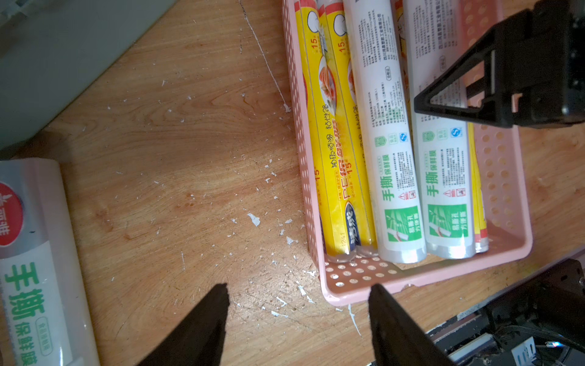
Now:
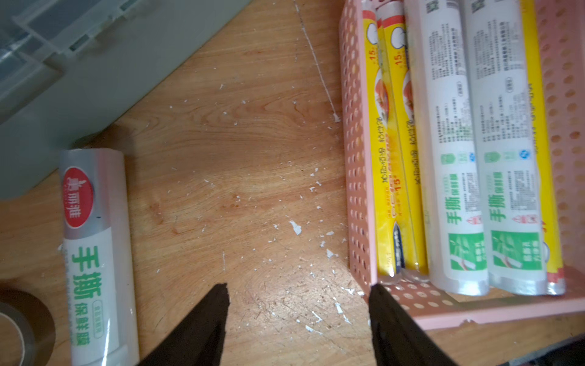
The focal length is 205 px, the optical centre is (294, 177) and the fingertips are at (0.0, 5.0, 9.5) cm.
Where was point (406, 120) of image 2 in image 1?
[353, 105]
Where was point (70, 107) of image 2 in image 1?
out of view
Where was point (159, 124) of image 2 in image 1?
[98, 127]
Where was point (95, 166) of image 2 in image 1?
[23, 178]
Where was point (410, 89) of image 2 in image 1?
[352, 75]
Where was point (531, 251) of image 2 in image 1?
[459, 221]
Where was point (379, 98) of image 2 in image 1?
[324, 86]
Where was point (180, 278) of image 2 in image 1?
[138, 283]
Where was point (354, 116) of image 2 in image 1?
[299, 105]
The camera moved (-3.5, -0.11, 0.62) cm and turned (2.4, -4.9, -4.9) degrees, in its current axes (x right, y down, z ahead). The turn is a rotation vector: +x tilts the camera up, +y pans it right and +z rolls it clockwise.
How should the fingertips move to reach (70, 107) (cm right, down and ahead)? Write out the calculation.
In image 1: out of view, so can't triangulate
Estimated depth ≈ 17.9 cm
Right of the camera ≈ -19.7 cm
Down from the camera ≈ -5.8 cm
Offset = (right, down, depth) - fingertips = (-19.7, -5.8, 17.9) - (0.0, 5.0, 9.5) = (-19.7, -10.8, 8.4) cm
Between the fingers? no
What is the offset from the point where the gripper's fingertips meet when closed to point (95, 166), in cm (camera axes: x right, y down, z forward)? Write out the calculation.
In image 1: (23, 178)
Lens distortion: small
Corrected for the turn = (23, 178) rotated by (-2.4, 4.9, 4.9) degrees = (67, 166)
Shift in x = 67 - 95 = -28 px
Pixels from centre = 67 - 294 = -227 px
Depth = (focal length · move right - pixels from centre · move ahead) / shift = (205 · (-3.5) - (-227) · 0.62) / (-28) = (-717.5 - (-140.74)) / (-28) = -576.76 / (-28) = 20.6 cm
Right of the camera = (x - centre x) · depth / focal length = (95 - 294) · 20.6 / 205 = -20.0 cm
Down from the camera = (y - centre y) · depth / focal length = (166 - 177) · 20.6 / 205 = -1.1 cm
Offset = (right, down, depth) - fingertips = (-20.0, -1.1, 20.6) - (0.0, 5.0, 9.5) = (-20.0, -6.1, 11.1) cm
Between the fingers? no
